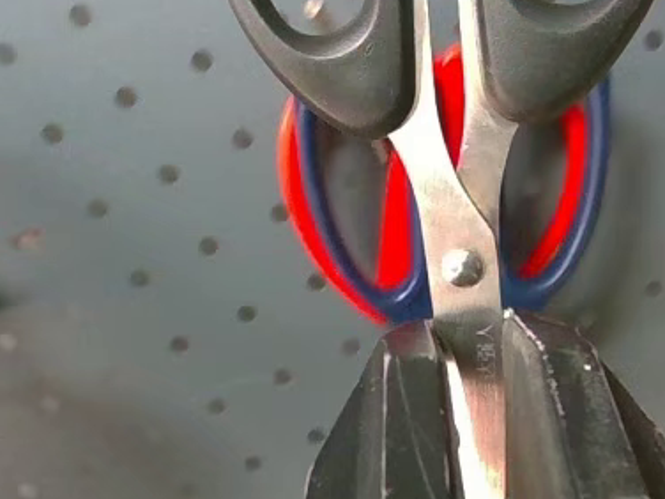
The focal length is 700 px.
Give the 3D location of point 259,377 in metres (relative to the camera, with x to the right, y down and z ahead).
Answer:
(-0.024, 0.042, 0.232)

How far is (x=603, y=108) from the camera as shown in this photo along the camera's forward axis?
0.584 feet

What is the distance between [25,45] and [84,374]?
0.337 ft

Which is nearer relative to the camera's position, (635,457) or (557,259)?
(635,457)

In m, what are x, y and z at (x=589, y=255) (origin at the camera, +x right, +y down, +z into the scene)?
(0.081, 0.002, 0.213)

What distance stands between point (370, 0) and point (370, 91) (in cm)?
1.3

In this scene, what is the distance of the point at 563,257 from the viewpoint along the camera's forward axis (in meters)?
0.184

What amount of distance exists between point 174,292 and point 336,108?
0.142m

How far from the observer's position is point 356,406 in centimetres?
7.9

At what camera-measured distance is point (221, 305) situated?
0.225 metres

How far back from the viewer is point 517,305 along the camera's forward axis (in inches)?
7.32

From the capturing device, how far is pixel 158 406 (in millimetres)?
238

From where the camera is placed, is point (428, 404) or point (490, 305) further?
point (490, 305)

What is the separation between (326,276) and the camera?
204 millimetres

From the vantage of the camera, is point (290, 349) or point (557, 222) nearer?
point (557, 222)

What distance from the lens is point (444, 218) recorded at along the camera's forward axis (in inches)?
3.84

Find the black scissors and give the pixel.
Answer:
[446,15]

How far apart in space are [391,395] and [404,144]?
0.123 feet
